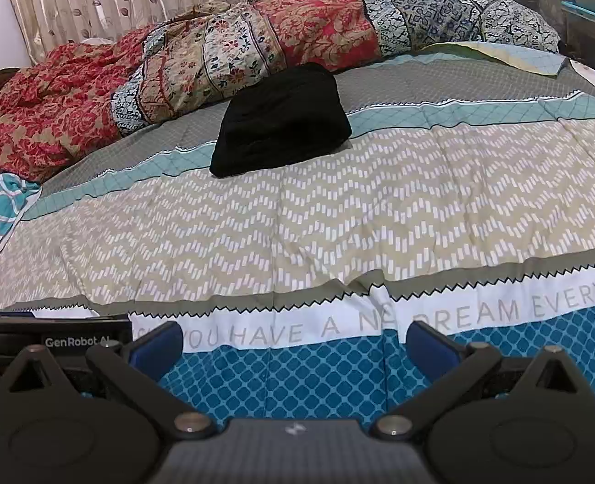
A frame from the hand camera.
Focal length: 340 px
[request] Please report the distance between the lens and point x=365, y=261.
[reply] 0.300 meters
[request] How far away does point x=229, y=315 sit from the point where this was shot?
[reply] 0.288 meters
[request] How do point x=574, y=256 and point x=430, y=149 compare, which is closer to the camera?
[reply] point x=574, y=256
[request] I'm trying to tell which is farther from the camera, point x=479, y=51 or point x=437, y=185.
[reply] point x=479, y=51
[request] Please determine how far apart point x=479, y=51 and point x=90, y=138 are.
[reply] 0.878 meters
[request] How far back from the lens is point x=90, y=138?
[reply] 0.626 meters
